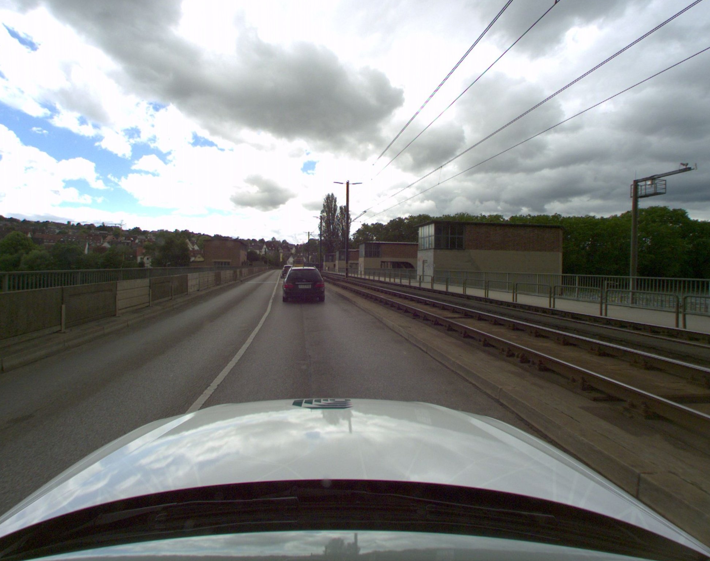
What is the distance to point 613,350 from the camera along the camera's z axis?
6.13 meters

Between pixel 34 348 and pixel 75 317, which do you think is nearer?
pixel 34 348

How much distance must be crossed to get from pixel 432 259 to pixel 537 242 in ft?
32.4

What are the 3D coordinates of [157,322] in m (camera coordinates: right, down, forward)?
(-5.37, 1.14, 9.15)

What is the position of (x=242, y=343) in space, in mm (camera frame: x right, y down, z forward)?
(-2241, 1229, 6861)

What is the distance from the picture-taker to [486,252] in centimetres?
3330

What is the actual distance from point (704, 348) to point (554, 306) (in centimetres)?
789

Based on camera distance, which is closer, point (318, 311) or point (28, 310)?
point (28, 310)

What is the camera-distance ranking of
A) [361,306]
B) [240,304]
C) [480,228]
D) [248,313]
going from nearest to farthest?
1. [248,313]
2. [361,306]
3. [240,304]
4. [480,228]

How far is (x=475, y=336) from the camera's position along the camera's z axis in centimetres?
720

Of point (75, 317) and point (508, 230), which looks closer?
point (75, 317)

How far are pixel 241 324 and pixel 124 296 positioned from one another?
3.42 m

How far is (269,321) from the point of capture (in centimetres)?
970

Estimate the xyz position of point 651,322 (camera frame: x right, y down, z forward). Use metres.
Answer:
(8.34, 1.16, 11.20)

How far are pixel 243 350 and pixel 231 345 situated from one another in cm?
45

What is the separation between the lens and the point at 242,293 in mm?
18503

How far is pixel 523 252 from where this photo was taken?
33986 mm

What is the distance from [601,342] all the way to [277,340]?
5.74 meters

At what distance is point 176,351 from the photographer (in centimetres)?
628

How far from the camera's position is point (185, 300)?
13.0 meters

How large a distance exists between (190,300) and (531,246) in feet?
100

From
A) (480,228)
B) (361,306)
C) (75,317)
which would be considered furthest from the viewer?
(480,228)

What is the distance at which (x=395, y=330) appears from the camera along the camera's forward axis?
8310 mm
